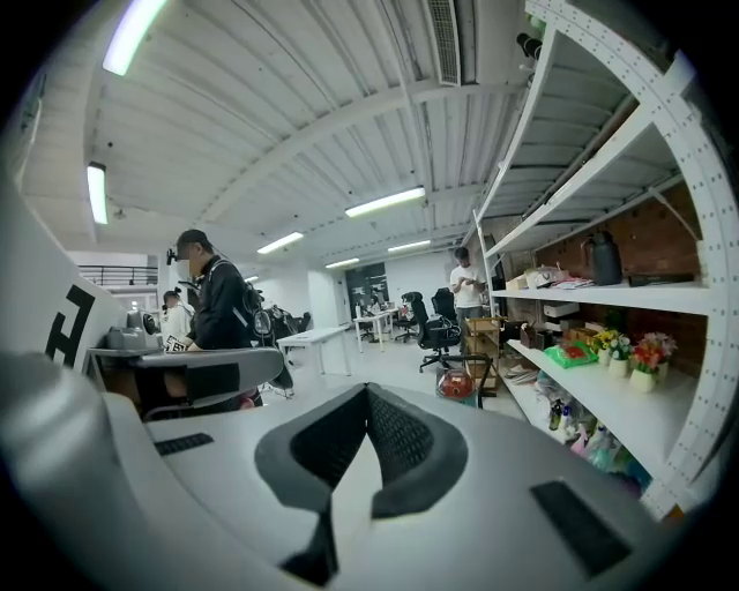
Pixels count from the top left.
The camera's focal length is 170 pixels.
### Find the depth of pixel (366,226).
13.1 feet

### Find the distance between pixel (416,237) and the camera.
15.6 feet

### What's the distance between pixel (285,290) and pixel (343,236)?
8.8 feet

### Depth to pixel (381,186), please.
8.1 feet

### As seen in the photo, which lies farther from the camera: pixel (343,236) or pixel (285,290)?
pixel (285,290)

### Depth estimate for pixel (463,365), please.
7.1 feet

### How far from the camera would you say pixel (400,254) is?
17.5 feet

